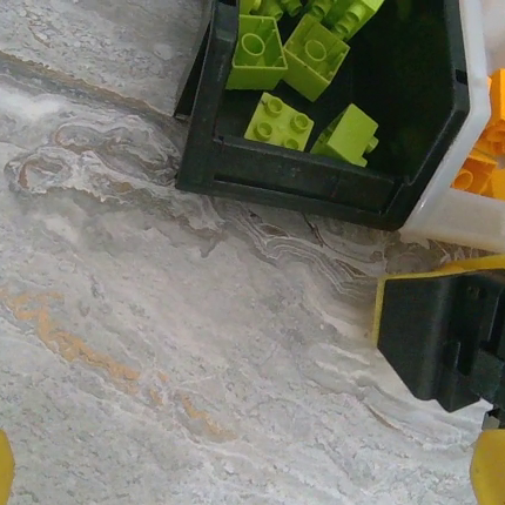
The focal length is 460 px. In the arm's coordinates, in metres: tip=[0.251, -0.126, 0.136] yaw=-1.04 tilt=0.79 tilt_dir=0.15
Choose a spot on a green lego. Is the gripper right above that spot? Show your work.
Green lego: at (316, 53)
Going straight down, the gripper lands at: (143, 430)
Offset right in the image ≈ 0.080 m
Offset up in the image ≈ 0.202 m
Image right, in the arm's axes = (cos(yaw), sin(yaw)) = (cos(-1.04), sin(-1.04)) = (0.506, -0.862)
Image up, in the arm's axes = (-sin(yaw), cos(yaw)) = (0.862, 0.506)
Move = offset right × image right + offset up × image up = 0.080 × (0.506, -0.862) + 0.202 × (0.862, 0.506) = (0.215, 0.033) m
New position = tip + move = (0.251, -0.126) + (0.215, 0.033) = (0.466, -0.093) m
Distance to move = √(0.215² + 0.033²) = 0.218 m
Lined up (within 0.02 m)? 0.218 ≥ 0.02, so no
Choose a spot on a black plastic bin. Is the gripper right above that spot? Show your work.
Black plastic bin: at (402, 73)
Going straight down, the gripper lands at: (143, 430)
Offset right in the image ≈ 0.116 m
Offset up in the image ≈ 0.180 m
Image right, in the arm's axes = (cos(yaw), sin(yaw)) = (cos(-1.04), sin(-1.04)) = (0.506, -0.862)
Image up, in the arm's axes = (-sin(yaw), cos(yaw)) = (0.862, 0.506)
Move = offset right × image right + offset up × image up = 0.116 × (0.506, -0.862) + 0.180 × (0.862, 0.506) = (0.214, -0.009) m
New position = tip + move = (0.251, -0.126) + (0.214, -0.009) = (0.465, -0.135) m
Distance to move = √(0.214² + (-0.009)²) = 0.214 m
Lined up (within 0.02 m)? 0.214 ≥ 0.02, so no
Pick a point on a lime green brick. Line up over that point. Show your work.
Lime green brick: at (348, 140)
Going straight down, the gripper lands at: (143, 430)
Offset right in the image ≈ 0.090 m
Offset up in the image ≈ 0.142 m
Image right, in the arm's axes = (cos(yaw), sin(yaw)) = (cos(-1.04), sin(-1.04)) = (0.506, -0.862)
Image up, in the arm's axes = (-sin(yaw), cos(yaw)) = (0.862, 0.506)
Move = offset right × image right + offset up × image up = 0.090 × (0.506, -0.862) + 0.142 × (0.862, 0.506) = (0.168, -0.006) m
New position = tip + move = (0.251, -0.126) + (0.168, -0.006) = (0.419, -0.132) m
Distance to move = √(0.168² + (-0.006)²) = 0.168 m
Lined up to begin with (within 0.02 m)? 0.168 ≥ 0.02, so no
